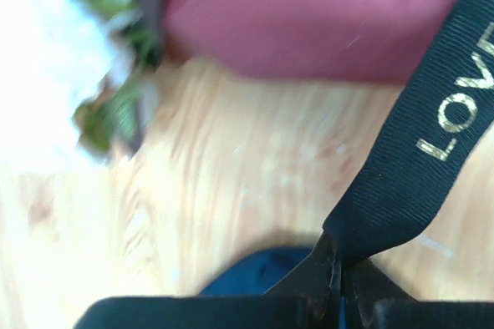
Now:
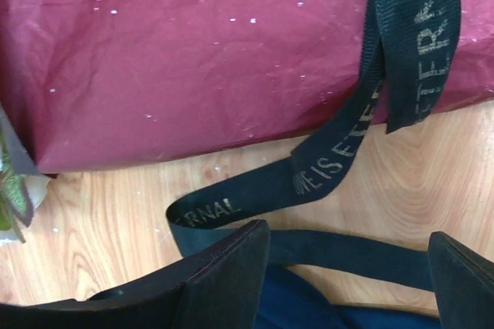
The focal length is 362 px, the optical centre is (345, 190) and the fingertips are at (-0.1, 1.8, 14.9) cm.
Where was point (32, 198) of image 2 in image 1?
[142, 121]
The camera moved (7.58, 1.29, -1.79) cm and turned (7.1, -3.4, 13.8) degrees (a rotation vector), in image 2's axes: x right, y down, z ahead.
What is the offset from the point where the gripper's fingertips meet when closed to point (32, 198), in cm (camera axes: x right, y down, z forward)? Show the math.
Same point in image 1: (142, 121)
Lens distortion: small
Without the rotation = (142, 121) rotated by (-7.1, 3.4, -13.8) degrees = (166, 213)
Disparity in x = 166 − 32 = 134 px
Pixels from centre = 166 − 345 = -179 px
Depth = (focal length × move right − pixels from centre × move ahead) / disparity = (362 × 7.58 − (-179) × (-1.79)) / 134 = (2743.96 − 320.41) / 134 = 2423.55 / 134 = 18.1 cm
Right of the camera ≈ -15.9 cm
Down from the camera ≈ 0.4 cm
From the fingertips = (right, down, depth) − fingertips = (-15.9, 0.4, 18.1) − (-0.1, 1.8, 14.9) = (-15.8, -1.4, 3.2) cm
If I closed now, would that point be between the fingertips? no
